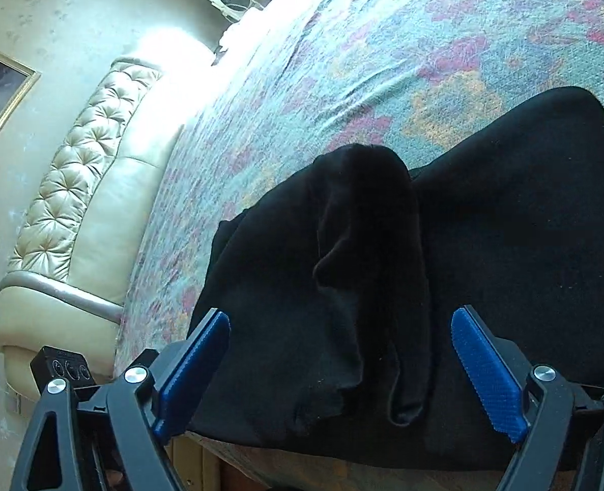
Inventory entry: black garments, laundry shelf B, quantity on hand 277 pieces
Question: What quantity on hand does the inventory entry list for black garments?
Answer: The entry lists 277 pieces.

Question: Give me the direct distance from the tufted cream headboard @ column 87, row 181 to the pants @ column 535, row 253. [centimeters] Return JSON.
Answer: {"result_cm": 149.1}

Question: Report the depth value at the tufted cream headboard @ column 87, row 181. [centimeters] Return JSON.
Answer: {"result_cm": 112.4}

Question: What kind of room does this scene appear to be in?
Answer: It appears to be a bedroom.

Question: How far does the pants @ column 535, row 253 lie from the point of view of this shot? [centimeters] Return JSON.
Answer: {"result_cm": 10.2}

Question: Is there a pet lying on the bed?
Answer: No, there is no pet on the bed.

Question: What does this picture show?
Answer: A gripper with two blue-padded fingers is held over a piece of black fabric lying on a bed with a colorful floral cover, with a cream tufted headboard to the left.

